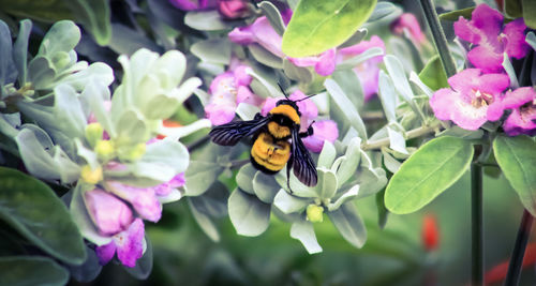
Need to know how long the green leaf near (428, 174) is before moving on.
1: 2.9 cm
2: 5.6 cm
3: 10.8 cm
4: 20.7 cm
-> 1
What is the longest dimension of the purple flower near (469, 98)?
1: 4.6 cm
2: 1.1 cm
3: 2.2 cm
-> 3
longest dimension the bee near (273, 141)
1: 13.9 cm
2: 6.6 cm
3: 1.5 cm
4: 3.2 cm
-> 4
